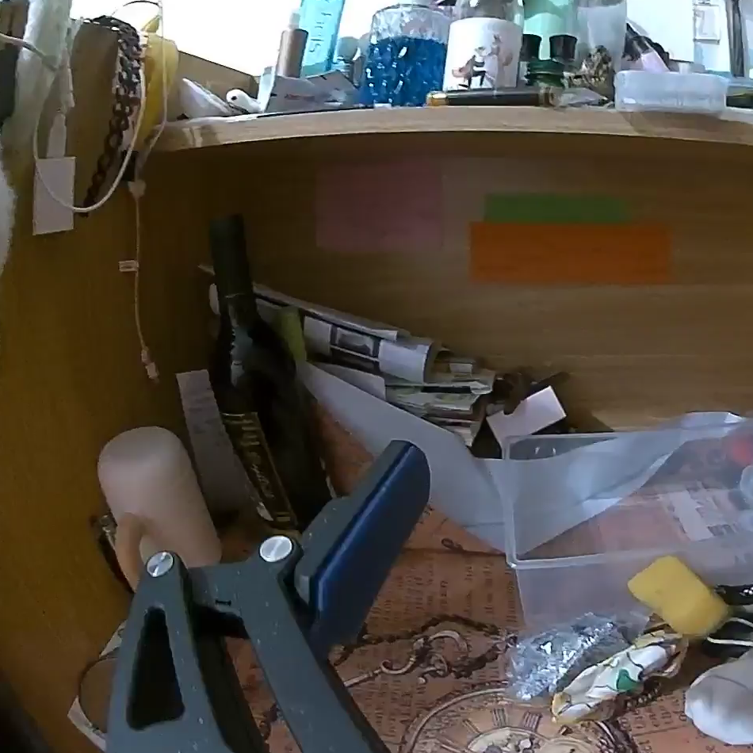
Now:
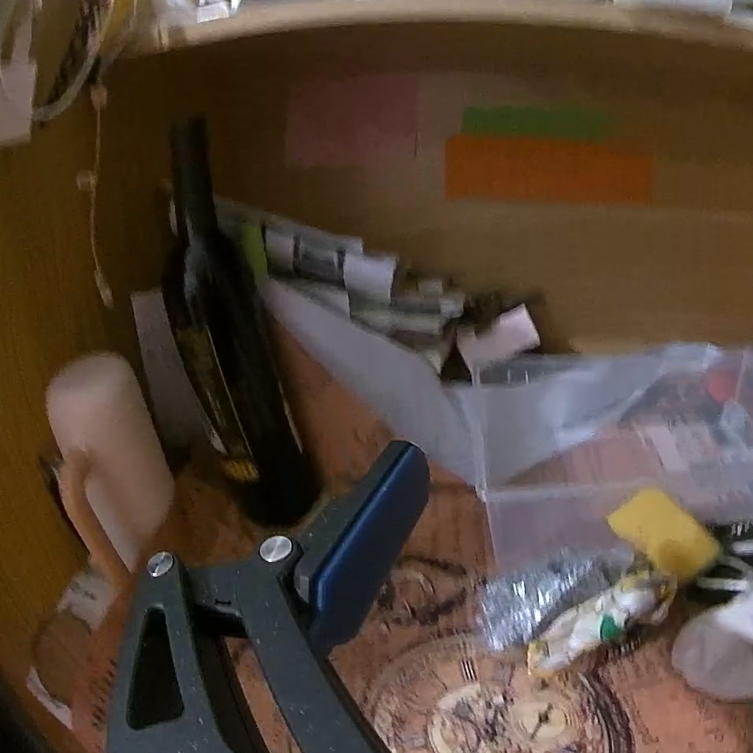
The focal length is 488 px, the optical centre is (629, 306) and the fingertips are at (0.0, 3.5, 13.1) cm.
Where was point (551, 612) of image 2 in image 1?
[574, 667]
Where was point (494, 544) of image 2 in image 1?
[523, 607]
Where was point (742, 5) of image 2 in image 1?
[738, 97]
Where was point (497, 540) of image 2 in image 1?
[526, 603]
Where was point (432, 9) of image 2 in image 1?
[448, 120]
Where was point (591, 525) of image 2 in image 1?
[613, 590]
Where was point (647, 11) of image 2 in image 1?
[647, 114]
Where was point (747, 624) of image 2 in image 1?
out of view
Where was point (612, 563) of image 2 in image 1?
[630, 623]
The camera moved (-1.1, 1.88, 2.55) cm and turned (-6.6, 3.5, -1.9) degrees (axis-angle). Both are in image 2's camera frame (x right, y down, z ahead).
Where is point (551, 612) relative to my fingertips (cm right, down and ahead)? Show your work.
Same point in image 1: (574, 667)
Lens distortion: too large to triangulate
Depth by eye ≈ 20.5 cm
Right of the camera ≈ -3.9 cm
Down from the camera ≈ 15.1 cm
Offset = (right, down, depth) - fingertips = (-3.9, 15.1, 20.5) - (0.0, 3.5, 13.1) = (-3.9, 11.6, 7.4) cm
Is that point where the fingertips would close? no
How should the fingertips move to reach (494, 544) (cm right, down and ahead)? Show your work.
Same point in image 1: (523, 607)
Lens distortion: too large to triangulate
Depth by eye ≈ 26.4 cm
Right of the camera ≈ -8.3 cm
Down from the camera ≈ 14.5 cm
Offset = (right, down, depth) - fingertips = (-8.3, 14.5, 26.4) - (0.0, 3.5, 13.1) = (-8.3, 11.0, 13.3) cm
Is that point where the fingertips would close? no
